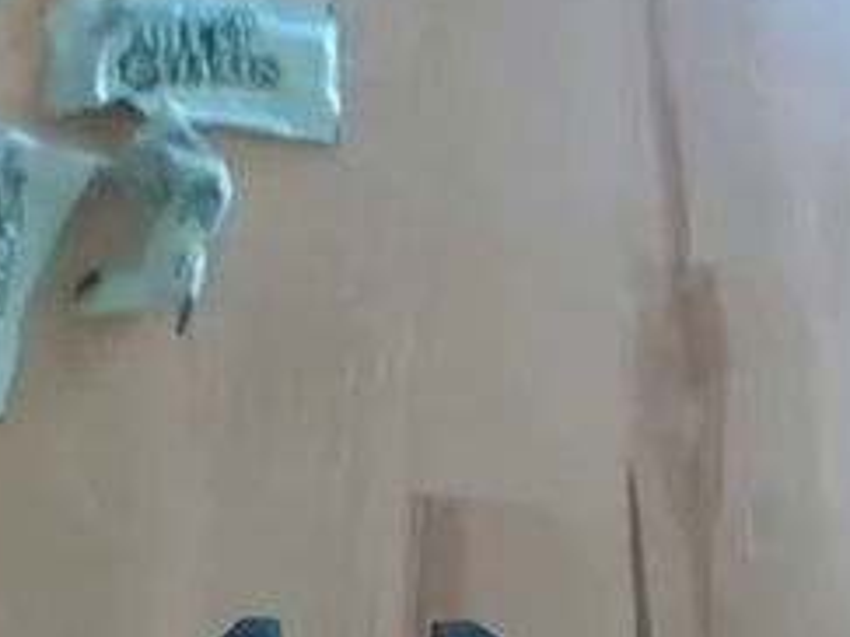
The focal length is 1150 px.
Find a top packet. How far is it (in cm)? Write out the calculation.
Pixel: (197, 43)
Endpoints: (48, 39), (336, 70)
Size in pixels = √((336 - 48)² + (70 - 39)²) = 290 px
Real size ≈ 5.9 cm
Depth = focal length × real size / size in pixels = 1150 × 5.9 / 290 = 23.4 cm
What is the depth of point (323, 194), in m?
0.23
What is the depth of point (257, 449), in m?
0.20
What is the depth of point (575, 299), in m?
0.23
